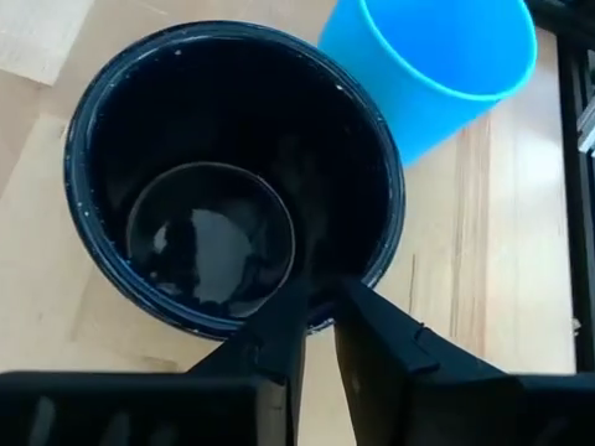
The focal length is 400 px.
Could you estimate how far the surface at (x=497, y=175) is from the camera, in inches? 11 in
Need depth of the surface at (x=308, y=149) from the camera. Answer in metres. 0.16 m
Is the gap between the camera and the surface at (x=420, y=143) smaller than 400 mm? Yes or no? yes
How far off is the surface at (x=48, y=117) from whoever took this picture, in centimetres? 19 cm
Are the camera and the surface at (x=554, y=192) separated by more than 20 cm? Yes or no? yes
